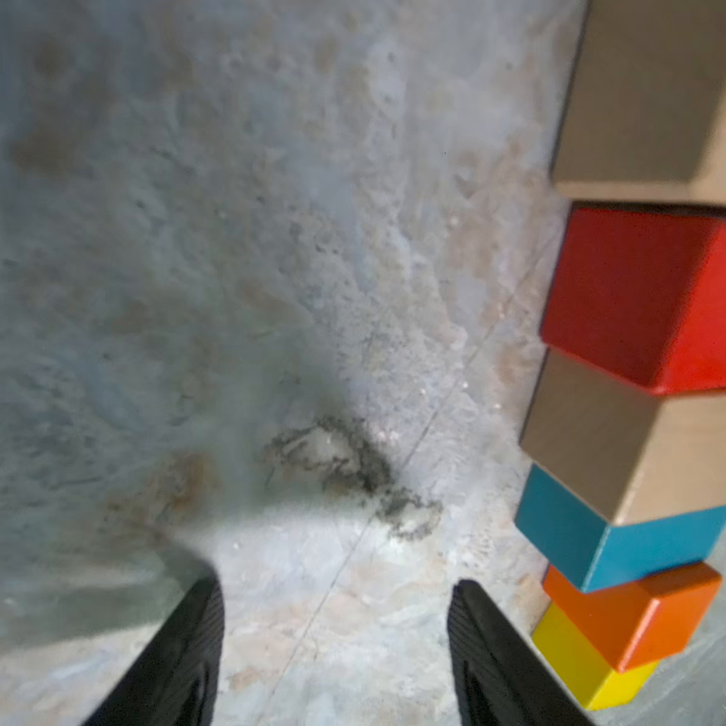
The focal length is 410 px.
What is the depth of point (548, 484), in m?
0.11
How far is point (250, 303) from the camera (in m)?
0.07
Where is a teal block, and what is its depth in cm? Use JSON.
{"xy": [602, 554], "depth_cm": 9.9}
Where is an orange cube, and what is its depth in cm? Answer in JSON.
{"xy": [639, 620], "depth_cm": 10.9}
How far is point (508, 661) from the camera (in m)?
0.07
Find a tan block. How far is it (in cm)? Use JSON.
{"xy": [655, 457], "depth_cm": 8.3}
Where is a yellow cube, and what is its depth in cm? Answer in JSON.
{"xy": [602, 689], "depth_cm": 12.8}
